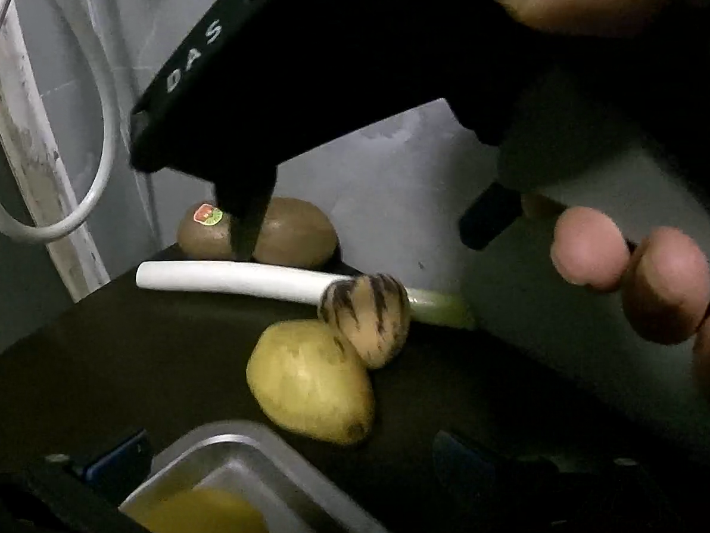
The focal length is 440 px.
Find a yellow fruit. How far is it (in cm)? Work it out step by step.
Location: (310, 383)
Edge pixels: (250, 358), (372, 396)
Size in the image = sqrt((372 - 250)^2 + (396 - 358)^2) = 128 px
Actual size ≈ 6.1 cm
Distance = focal length * actual size / size in the image = 440 * 6.1 / 128 = 21.0 cm
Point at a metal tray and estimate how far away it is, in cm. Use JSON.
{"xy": [236, 456], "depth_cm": 21.3}
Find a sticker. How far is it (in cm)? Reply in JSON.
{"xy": [200, 213], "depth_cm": 31.8}
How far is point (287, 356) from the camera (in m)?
0.201
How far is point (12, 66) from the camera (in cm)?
37.4
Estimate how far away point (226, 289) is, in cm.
30.3
